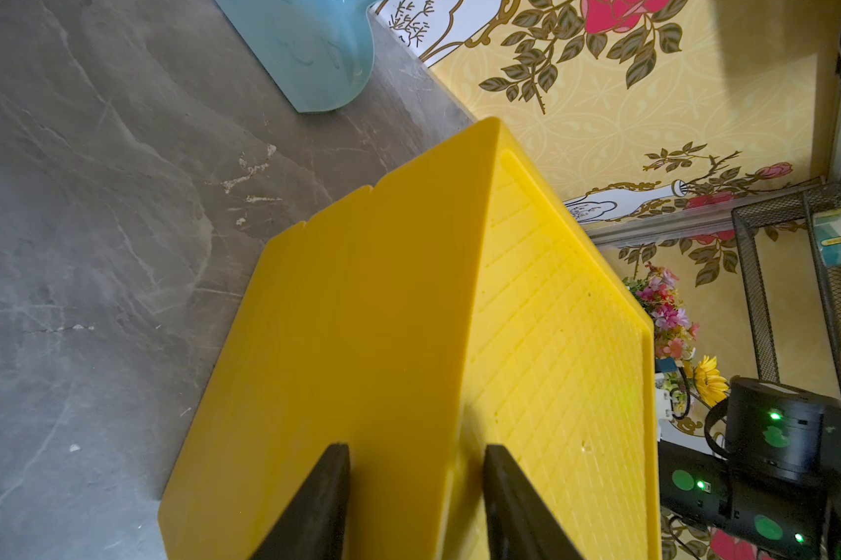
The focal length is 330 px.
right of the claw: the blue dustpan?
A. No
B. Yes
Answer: A. No
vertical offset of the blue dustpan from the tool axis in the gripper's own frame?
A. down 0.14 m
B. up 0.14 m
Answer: B. up 0.14 m
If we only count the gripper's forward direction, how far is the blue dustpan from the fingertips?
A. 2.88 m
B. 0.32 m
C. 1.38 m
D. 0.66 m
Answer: B. 0.32 m
